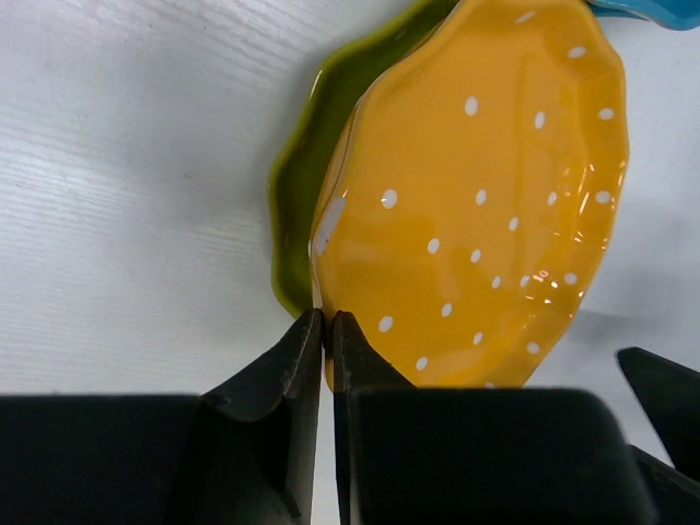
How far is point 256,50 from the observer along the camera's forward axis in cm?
16.7

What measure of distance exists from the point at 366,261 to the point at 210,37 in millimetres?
106

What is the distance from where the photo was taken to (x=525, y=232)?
229 millimetres

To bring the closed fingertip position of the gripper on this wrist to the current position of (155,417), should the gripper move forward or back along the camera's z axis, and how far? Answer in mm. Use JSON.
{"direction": "back", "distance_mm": 116}

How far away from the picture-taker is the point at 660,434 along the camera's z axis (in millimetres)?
249

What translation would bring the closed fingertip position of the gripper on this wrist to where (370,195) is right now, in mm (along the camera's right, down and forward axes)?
(16, -48, 27)

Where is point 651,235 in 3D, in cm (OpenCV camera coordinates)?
(21.5, -2.4, 29.8)

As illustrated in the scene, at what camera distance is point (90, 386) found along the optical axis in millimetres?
209

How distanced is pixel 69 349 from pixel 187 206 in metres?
0.09

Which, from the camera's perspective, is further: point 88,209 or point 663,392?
point 663,392

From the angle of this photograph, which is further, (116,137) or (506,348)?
(506,348)

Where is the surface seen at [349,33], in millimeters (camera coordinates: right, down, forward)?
(2, -98, 175)

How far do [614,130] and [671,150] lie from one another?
92 mm

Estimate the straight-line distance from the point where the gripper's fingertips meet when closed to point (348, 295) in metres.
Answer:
0.03

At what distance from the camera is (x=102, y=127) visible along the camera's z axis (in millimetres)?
162

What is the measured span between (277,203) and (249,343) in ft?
0.26

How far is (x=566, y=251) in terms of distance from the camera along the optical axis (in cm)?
24.4

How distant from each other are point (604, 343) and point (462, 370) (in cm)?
17.5

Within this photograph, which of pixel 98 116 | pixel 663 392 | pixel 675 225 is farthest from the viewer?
pixel 675 225

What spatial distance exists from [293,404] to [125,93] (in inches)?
5.52

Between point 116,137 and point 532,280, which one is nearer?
point 116,137

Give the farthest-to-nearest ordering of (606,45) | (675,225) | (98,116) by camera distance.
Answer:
(675,225) → (606,45) → (98,116)

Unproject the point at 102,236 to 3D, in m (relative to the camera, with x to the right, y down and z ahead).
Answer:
(-0.103, -0.014, 0.179)

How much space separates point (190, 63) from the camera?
0.531 ft

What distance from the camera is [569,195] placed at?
0.23 meters

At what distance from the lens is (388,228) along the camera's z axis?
0.609 ft

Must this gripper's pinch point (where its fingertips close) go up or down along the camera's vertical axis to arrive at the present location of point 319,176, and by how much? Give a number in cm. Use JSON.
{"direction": "up", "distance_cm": 6.0}
